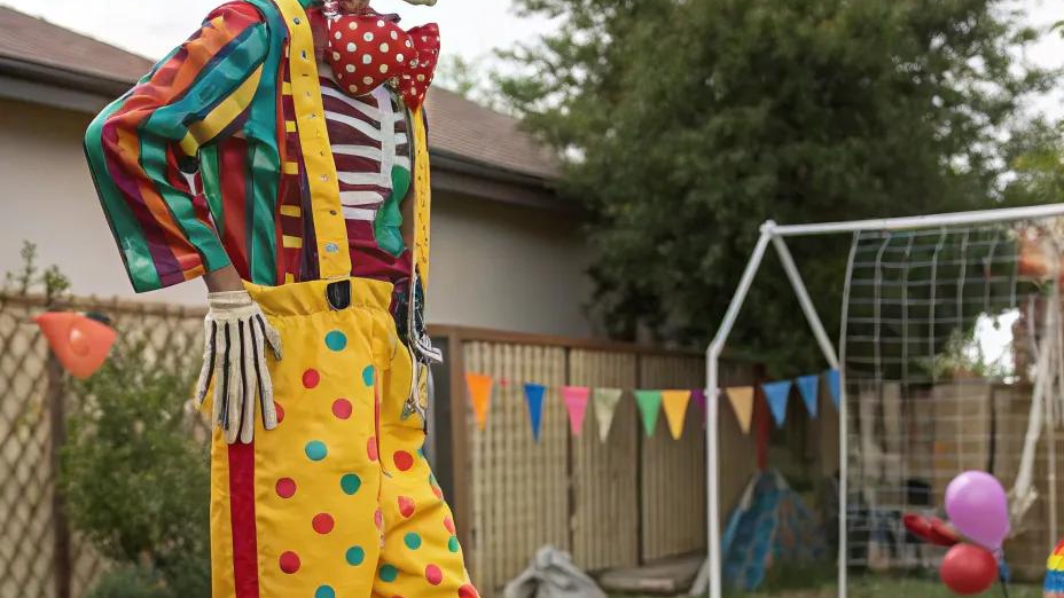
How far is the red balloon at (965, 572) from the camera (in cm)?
739.1
